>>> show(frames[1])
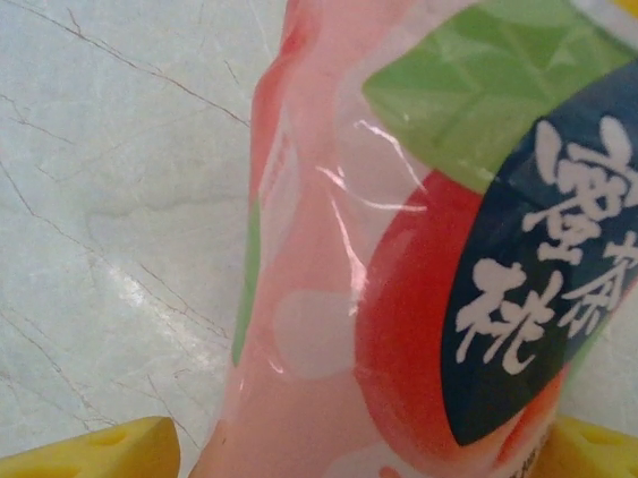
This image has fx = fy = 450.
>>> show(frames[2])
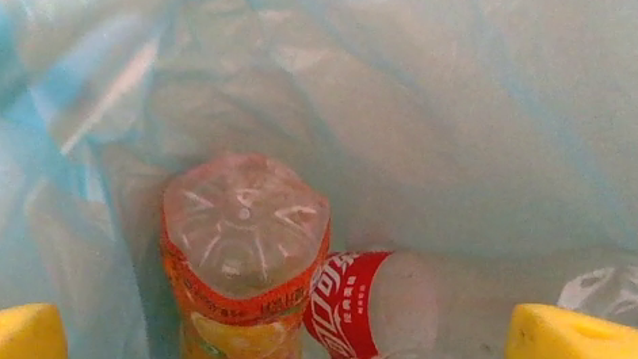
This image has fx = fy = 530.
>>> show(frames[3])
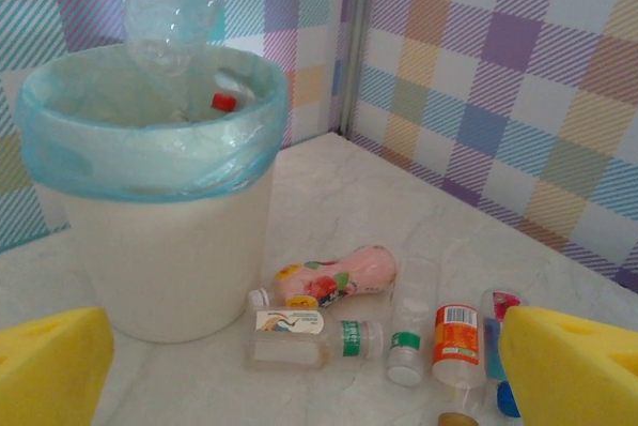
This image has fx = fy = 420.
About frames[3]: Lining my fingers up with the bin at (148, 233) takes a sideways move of 144 mm left.
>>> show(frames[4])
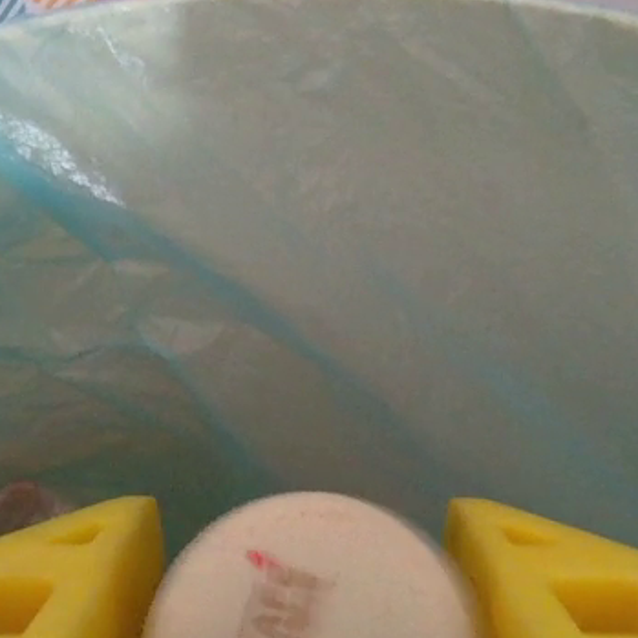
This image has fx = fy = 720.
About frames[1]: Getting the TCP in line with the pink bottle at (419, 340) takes 8 mm right and 41 mm up.
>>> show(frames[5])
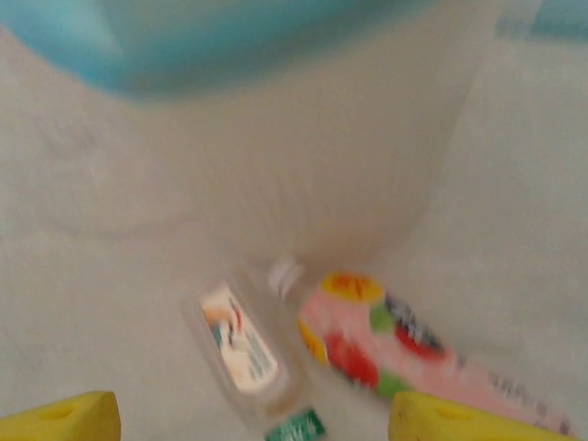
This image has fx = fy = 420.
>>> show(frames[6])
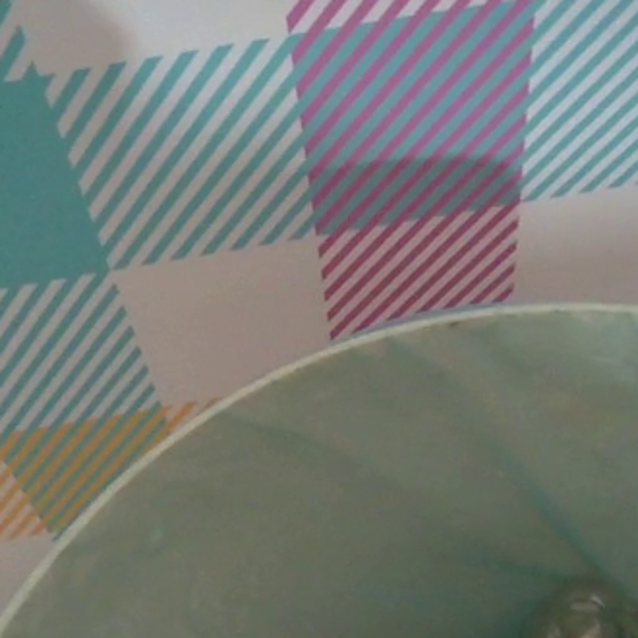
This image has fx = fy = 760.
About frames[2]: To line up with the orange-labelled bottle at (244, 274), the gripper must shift left.
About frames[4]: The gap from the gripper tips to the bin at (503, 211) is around 72 mm.
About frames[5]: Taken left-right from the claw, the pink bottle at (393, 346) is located 88 mm right.
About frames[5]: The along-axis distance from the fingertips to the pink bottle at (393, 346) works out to 142 mm.
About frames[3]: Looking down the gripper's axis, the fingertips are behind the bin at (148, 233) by 259 mm.
